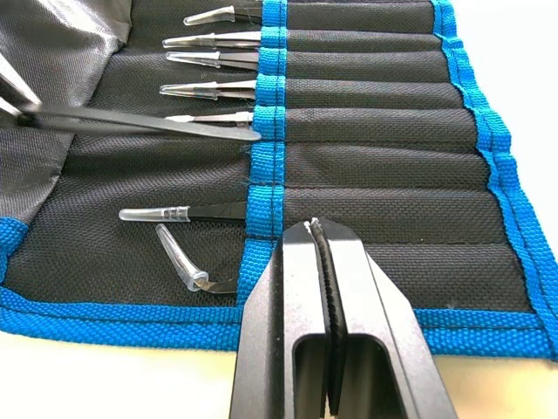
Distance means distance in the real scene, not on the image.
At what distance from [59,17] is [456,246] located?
18.6 cm

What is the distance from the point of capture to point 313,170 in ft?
0.40

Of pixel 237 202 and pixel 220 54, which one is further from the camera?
pixel 220 54

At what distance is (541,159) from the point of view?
0.12m

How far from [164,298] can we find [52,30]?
13.3 centimetres

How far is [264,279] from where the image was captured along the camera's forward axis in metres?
0.07

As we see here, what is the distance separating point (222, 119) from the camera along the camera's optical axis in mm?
133

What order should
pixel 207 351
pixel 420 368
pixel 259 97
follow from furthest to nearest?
1. pixel 259 97
2. pixel 207 351
3. pixel 420 368

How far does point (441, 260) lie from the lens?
102mm

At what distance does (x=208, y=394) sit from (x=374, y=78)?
129mm

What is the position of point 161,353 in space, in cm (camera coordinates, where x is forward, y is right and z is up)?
(9.3, -3.2, -4.0)

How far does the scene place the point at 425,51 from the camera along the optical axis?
149 millimetres

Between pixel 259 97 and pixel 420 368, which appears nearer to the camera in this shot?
pixel 420 368

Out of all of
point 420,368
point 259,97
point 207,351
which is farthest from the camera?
point 259,97

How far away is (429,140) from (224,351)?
99 millimetres

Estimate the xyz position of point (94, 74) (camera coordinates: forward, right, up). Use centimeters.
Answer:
(15.0, -8.3, 5.9)

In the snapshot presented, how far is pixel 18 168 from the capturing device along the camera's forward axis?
0.390 ft

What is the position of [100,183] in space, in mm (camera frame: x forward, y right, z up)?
(122, -65, 8)

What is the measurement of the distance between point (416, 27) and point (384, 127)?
0.216 ft

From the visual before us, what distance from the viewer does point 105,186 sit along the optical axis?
12.1 cm

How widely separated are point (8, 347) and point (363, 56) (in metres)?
0.16

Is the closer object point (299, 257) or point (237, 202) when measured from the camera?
point (299, 257)

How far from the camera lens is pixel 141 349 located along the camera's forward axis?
0.09 m
